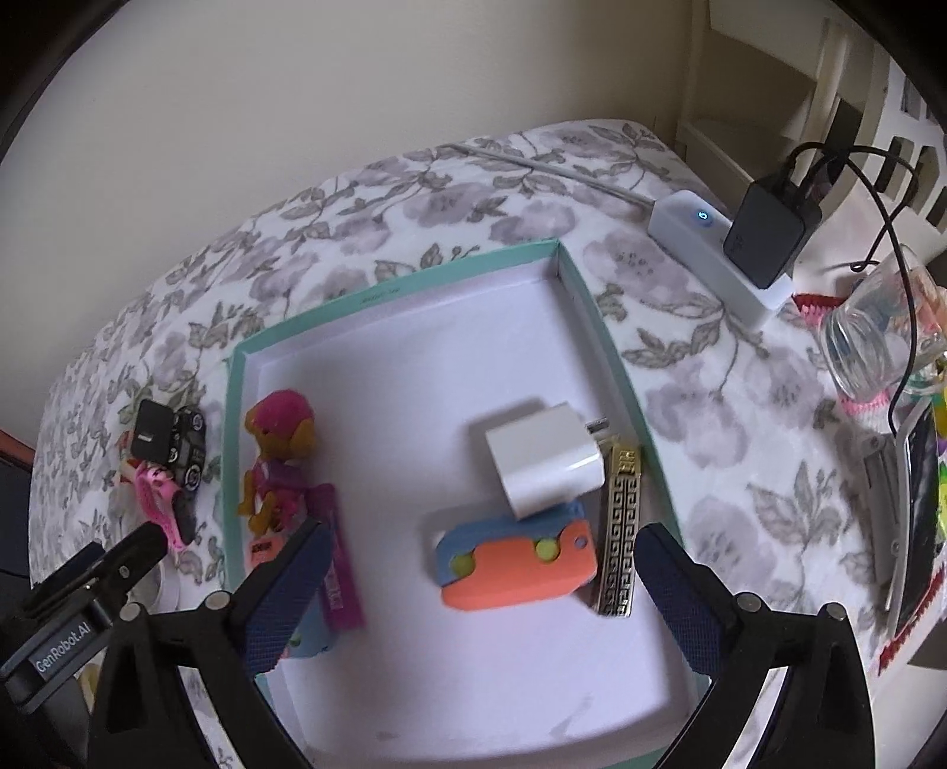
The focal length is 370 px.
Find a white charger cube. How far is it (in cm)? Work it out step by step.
Location: (548, 468)
Edge pixels: (499, 477), (596, 440)
Apparent span = √((596 − 499)² + (477 − 440)²) = 104 px
Actual span ≈ 4.2 cm
Depth = focal length × actual span / apparent span = 370 × 4.2 / 104 = 14.9 cm
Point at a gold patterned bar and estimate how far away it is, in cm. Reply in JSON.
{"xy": [619, 527], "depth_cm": 14.6}
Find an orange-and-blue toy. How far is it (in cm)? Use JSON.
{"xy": [515, 568], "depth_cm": 14.6}
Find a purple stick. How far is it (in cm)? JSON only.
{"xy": [341, 568], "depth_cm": 16.7}
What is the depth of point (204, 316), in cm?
27.4
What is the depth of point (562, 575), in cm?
14.2
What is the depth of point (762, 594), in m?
0.14
